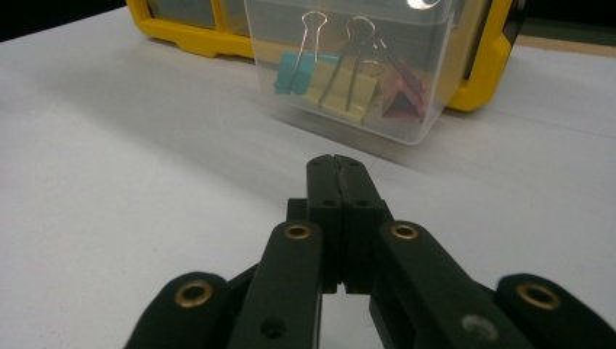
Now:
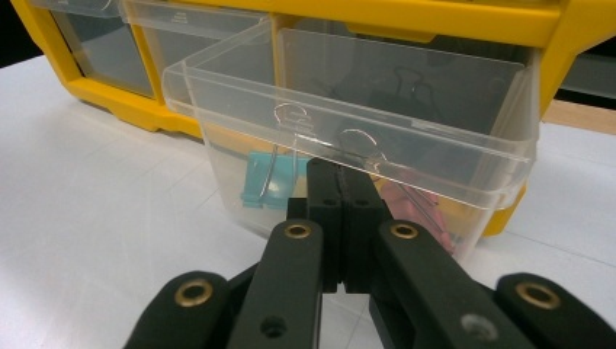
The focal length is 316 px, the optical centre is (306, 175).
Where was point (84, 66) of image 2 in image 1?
[154, 8]
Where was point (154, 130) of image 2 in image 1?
[213, 55]
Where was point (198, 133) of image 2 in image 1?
[250, 52]
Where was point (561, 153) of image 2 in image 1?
[558, 69]
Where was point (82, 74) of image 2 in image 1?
[151, 16]
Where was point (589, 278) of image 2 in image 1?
[561, 138]
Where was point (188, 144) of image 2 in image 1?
[241, 65]
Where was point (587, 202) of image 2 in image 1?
[573, 98]
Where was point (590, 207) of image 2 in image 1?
[574, 100]
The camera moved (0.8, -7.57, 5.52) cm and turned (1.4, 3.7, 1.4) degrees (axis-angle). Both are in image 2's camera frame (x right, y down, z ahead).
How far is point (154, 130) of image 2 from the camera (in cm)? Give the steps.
Same point in image 1: (213, 55)
Lens distortion: small
Corrected for the turn = (213, 55) rotated by (-1.4, -3.7, -1.4) degrees = (188, 64)
Parallax in y = 64 - 130 = -66 px
Pixels from centre = 64 - 175 = -111 px
Depth = (focal length * move down - pixels from centre * move ahead) / parallax = (316 * (-7.57) - (-111) * 5.52) / (-66) = (-2392.12 - (-612.72)) / (-66) = -1779.4 / (-66) = 27.0 cm
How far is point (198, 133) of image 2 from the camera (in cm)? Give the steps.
Same point in image 1: (250, 52)
Lens distortion: small
Corrected for the turn = (250, 52) rotated by (-1.4, -3.7, -1.4) degrees = (226, 61)
Parallax in y = 61 - 133 = -72 px
Pixels from centre = 61 - 175 = -114 px
Depth = (focal length * move down - pixels from centre * move ahead) / parallax = (316 * (-7.57) - (-114) * 5.52) / (-72) = (-2392.12 - (-629.28)) / (-72) = -1762.84 / (-72) = 24.5 cm
